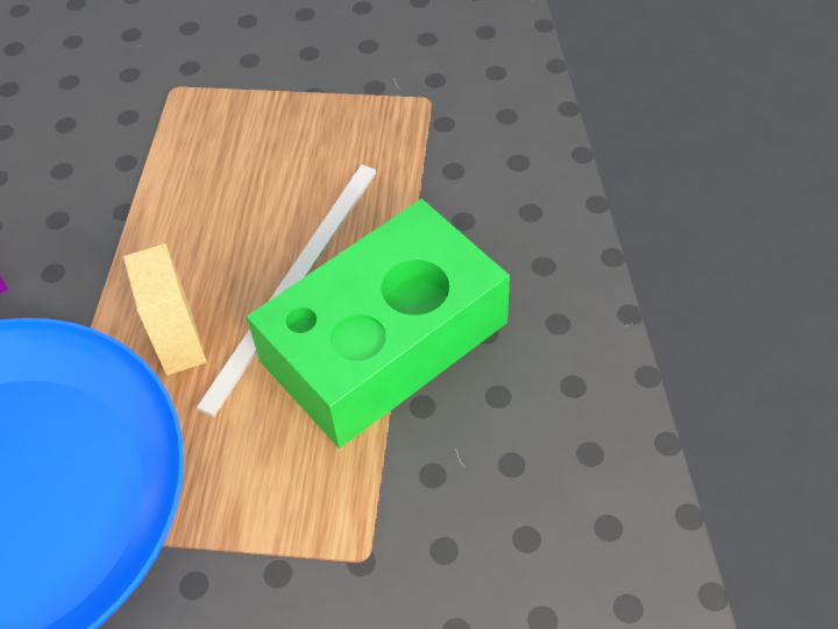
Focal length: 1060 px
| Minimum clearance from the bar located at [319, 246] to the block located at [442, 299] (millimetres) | 6 |
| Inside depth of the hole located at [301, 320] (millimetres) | 13 |
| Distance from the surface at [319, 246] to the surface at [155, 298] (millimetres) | 163 |
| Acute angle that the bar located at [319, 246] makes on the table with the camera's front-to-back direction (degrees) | 29 |
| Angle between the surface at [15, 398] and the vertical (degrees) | 90 |
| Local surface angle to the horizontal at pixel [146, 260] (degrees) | 0 |
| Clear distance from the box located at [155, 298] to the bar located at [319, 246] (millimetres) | 15 |
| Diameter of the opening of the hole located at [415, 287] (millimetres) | 48 |
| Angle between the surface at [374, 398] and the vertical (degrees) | 0 |
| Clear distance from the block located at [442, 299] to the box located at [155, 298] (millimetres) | 39 |
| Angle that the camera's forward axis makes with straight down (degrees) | 35 |
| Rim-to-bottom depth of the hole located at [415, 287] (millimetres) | 25 |
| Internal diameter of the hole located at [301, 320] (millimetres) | 21 |
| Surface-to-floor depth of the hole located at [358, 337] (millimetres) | 4 |
